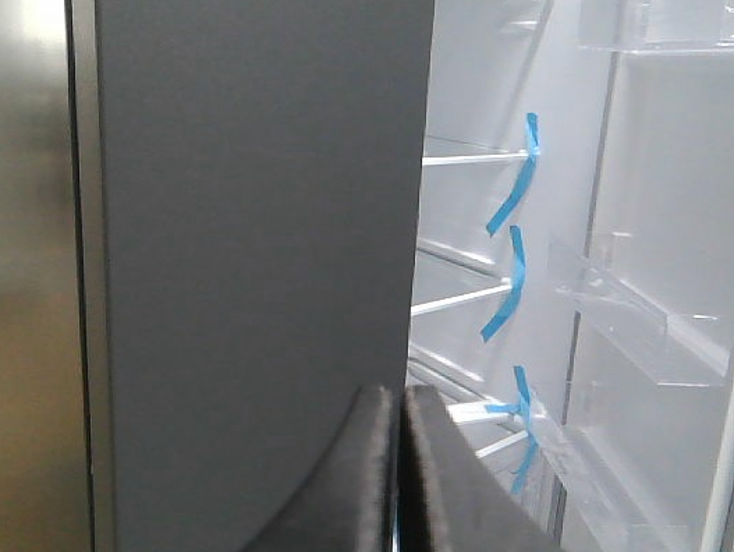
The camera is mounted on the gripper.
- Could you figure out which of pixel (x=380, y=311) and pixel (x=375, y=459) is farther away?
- pixel (x=380, y=311)
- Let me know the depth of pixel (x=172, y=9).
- 0.468m
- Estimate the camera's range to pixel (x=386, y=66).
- 0.571m
